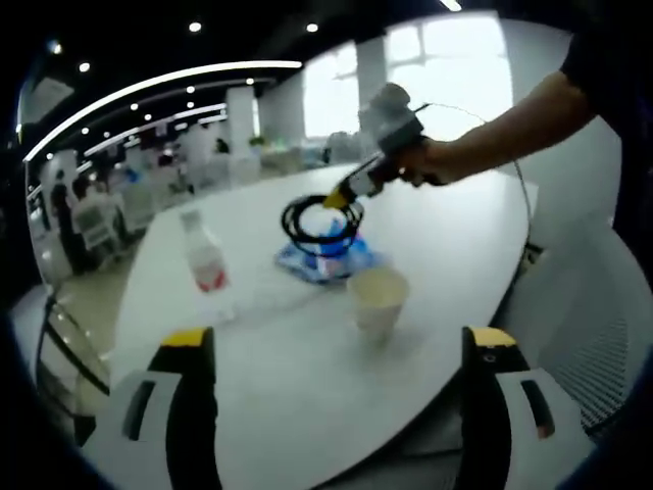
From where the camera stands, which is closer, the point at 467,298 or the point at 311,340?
the point at 311,340

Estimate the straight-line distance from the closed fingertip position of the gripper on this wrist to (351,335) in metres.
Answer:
0.167

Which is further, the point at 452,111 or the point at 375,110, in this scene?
the point at 452,111

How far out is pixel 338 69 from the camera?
3.059 metres

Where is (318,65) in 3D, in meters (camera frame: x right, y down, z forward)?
(-0.327, -3.517, 3.327)

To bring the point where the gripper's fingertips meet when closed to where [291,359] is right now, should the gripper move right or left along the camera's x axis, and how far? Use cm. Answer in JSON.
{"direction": "left", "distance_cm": 5.2}

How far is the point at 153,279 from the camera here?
1.219 feet

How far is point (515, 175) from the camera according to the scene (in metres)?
1.602

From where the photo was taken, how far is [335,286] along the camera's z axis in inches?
14.22

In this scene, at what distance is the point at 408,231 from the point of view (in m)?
0.529

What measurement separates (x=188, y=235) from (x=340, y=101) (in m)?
4.013

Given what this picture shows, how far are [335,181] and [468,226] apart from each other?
2.179 feet

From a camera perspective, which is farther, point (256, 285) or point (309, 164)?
point (309, 164)

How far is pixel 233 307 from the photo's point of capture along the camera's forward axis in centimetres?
31.4

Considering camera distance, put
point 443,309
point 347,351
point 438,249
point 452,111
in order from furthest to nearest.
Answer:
1. point 452,111
2. point 438,249
3. point 443,309
4. point 347,351

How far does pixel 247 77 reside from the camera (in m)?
3.827

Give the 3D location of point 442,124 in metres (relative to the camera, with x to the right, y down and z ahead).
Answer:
(1.309, -1.415, 2.135)

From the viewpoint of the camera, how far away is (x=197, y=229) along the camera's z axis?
0.234 m

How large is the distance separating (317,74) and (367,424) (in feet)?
15.877

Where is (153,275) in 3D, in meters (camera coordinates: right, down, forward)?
(-0.442, 0.085, 0.385)

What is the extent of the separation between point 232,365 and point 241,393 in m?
0.044

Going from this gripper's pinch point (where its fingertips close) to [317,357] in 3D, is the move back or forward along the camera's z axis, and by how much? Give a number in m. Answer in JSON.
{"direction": "forward", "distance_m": 0.116}

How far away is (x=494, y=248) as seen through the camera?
42.5 centimetres

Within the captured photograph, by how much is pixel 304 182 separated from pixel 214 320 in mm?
849

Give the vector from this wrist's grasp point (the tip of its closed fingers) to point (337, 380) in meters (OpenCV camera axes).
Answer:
(0.005, 0.110, 0.087)

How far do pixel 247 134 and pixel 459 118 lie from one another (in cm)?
500.5

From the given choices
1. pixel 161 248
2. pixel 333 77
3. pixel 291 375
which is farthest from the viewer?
pixel 333 77
